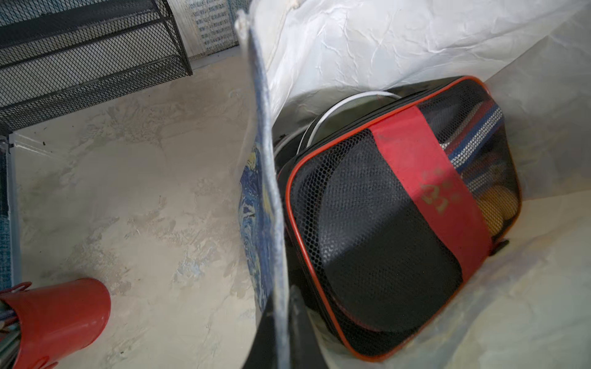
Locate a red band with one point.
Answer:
(435, 192)

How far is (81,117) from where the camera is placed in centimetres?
39.3

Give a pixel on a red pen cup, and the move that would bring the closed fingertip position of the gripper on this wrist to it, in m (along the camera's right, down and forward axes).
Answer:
(61, 313), offset (-0.274, 0.103, 0.156)

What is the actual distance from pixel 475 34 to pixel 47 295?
50.4 centimetres

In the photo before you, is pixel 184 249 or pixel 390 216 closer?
pixel 390 216

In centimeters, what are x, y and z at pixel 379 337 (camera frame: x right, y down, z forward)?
(6.8, 10.8, 15.0)

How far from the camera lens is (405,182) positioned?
0.171 meters

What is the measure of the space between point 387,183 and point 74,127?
0.536 metres

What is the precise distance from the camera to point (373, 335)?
0.149m

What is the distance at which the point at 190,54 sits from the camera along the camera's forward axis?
44.1cm

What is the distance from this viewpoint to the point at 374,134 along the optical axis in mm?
164

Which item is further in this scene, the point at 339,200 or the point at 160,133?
the point at 160,133

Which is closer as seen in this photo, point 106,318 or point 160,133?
point 106,318

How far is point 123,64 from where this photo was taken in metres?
0.376

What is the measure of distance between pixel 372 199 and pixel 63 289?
39.3 cm

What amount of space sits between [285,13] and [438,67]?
0.171 meters

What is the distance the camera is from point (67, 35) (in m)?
0.318

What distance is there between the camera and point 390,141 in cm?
16.9

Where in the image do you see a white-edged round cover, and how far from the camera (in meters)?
(339, 108), 0.194 meters

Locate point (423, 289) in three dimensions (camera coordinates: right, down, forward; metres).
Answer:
(0.110, 0.082, 0.165)
